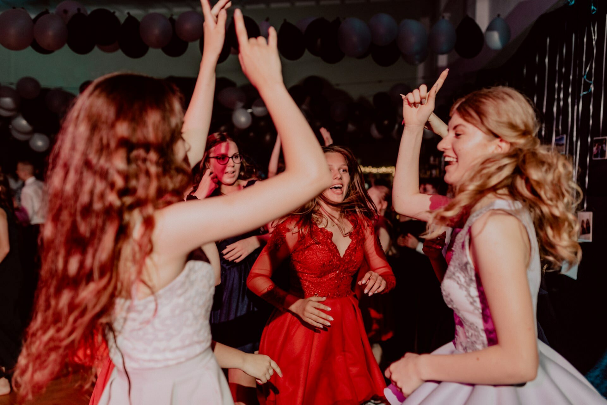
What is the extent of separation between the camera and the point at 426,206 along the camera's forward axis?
1721 mm

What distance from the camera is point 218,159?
303cm

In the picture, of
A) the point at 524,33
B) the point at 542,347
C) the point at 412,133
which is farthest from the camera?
the point at 524,33

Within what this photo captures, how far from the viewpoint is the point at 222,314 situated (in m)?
2.94

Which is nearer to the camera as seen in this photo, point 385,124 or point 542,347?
point 542,347

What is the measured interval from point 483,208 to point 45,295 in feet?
3.78

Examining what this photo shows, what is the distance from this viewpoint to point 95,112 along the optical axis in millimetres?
1046

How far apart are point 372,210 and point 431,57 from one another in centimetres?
752

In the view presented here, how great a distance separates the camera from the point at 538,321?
3.13 metres

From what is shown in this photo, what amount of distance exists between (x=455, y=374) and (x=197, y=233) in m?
0.72

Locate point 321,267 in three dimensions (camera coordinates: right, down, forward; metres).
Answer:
(0.09, 0.33, 2.29)

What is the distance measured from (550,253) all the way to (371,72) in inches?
326

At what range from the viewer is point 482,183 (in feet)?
4.13

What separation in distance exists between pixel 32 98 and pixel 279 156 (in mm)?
4092

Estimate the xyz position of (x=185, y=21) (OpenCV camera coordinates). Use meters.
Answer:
(-1.44, -2.19, 5.50)

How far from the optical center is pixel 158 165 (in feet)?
3.53

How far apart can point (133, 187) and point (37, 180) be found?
666cm

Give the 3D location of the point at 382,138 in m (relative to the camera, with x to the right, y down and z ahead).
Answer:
(1.50, -1.21, 8.61)

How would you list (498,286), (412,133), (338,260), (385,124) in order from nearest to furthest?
(498,286)
(412,133)
(338,260)
(385,124)

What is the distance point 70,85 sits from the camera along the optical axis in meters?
9.52

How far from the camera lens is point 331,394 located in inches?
82.4

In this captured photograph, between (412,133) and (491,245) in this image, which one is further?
(412,133)
